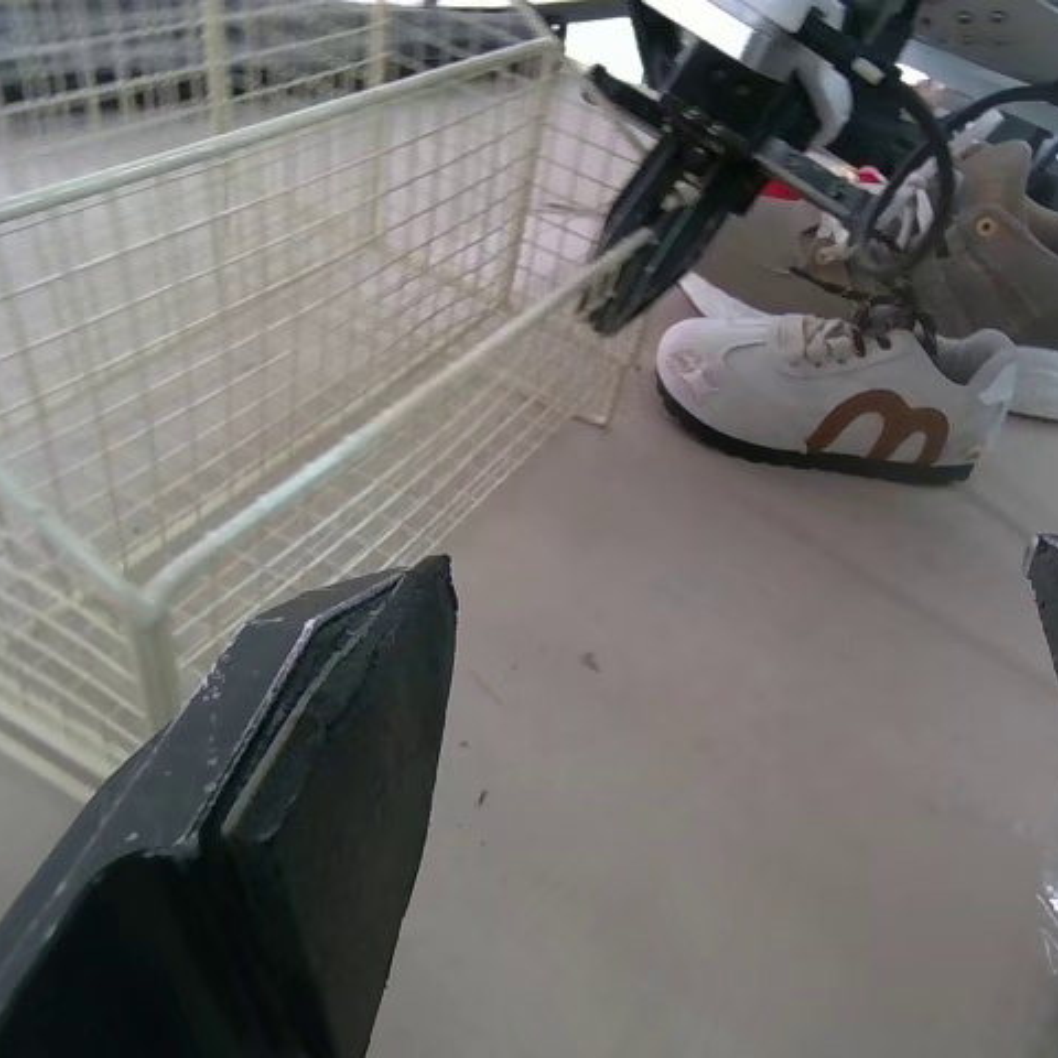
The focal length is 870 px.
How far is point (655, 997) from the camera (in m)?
0.22
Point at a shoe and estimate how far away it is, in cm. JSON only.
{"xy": [787, 391], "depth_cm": 38.2}
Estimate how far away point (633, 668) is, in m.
0.30
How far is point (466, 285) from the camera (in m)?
0.44
